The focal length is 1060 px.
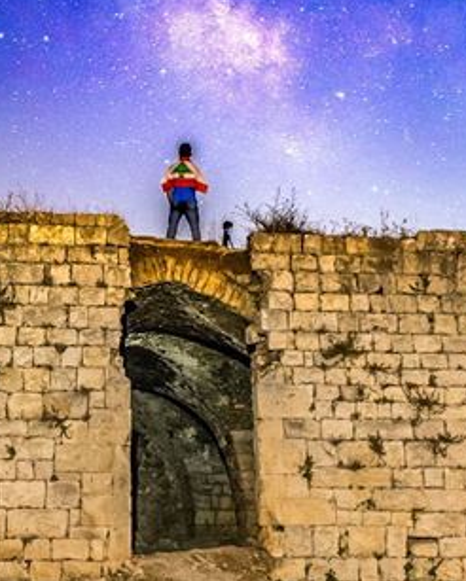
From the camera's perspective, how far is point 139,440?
17.2 m

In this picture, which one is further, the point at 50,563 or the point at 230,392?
the point at 230,392

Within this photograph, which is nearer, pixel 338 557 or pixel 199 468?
pixel 338 557

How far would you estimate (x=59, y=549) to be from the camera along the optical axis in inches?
376

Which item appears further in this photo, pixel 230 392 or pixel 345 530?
pixel 230 392

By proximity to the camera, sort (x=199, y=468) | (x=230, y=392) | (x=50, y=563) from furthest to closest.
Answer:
(x=199, y=468)
(x=230, y=392)
(x=50, y=563)

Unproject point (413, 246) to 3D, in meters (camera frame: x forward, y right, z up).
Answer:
(11.05, 1.85, 0.45)

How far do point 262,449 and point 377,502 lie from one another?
1215 mm

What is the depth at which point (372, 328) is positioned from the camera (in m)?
10.8

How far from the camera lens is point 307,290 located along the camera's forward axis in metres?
10.7

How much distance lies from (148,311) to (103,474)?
2.36 meters

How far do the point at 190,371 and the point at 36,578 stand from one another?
15.0ft

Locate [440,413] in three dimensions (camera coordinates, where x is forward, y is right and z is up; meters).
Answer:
(10.76, 2.03, -1.20)

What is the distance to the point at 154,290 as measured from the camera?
10.9m

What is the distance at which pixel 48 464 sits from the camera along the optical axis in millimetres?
9682

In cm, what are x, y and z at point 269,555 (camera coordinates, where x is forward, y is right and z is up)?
(1003, 33, -242)

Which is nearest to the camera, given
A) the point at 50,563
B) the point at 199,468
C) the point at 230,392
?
the point at 50,563

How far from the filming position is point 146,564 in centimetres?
974

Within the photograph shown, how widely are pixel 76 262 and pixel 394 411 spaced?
3.44 meters

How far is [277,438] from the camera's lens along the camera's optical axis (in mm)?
10300

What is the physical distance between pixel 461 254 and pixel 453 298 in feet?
1.55

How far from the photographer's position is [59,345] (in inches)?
391

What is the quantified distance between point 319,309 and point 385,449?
4.86ft
